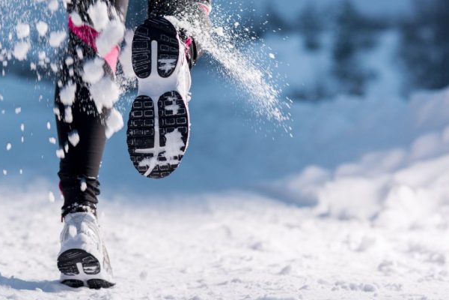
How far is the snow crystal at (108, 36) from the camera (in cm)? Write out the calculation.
Opposite edges: (124, 23), (97, 51)
True size ~ 6.5 cm
Size in pixels = sqrt((124 - 97)**2 + (51 - 23)**2) = 39 px
Focal length ~ 2810 px
Distance from the camera = focal length * true size / size in pixels = 2810 * 6.5 / 39 = 468.3 cm
